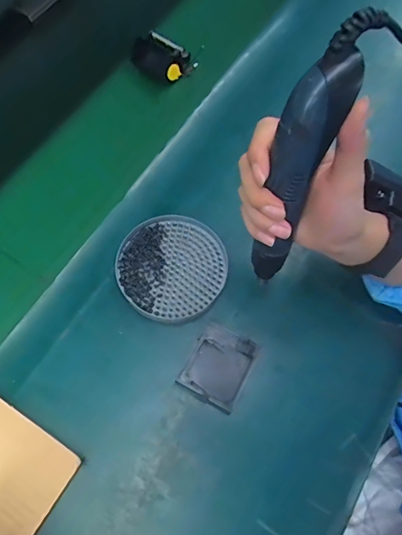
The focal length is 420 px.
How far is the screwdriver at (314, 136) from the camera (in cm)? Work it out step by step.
Opposite edges: (361, 29), (254, 273)
Real size across the view ~ 20.0 cm
Apparent size = sqrt((361 - 254)**2 + (273 - 29)**2) = 266 px
Depth = focal length * real size / apparent size = 420 * 20.0 / 266 = 31.6 cm
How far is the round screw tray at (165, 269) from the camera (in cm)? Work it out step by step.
Opposite edges: (115, 269), (228, 269)
Real size across the view ~ 12.1 cm
Apparent size = 228 - 115 = 113 px
Depth = focal length * real size / apparent size = 420 * 12.1 / 113 = 45.0 cm
